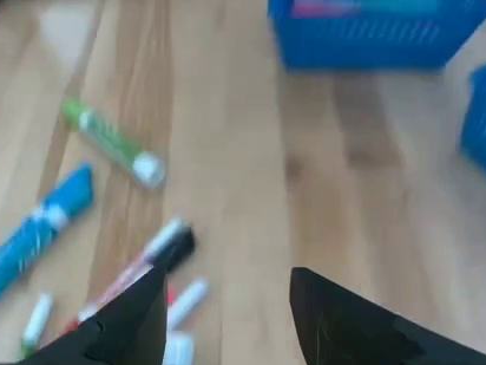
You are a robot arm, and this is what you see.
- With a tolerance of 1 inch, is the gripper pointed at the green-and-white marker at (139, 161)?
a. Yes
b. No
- b.
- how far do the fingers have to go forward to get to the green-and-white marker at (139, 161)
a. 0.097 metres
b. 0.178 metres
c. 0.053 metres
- b.
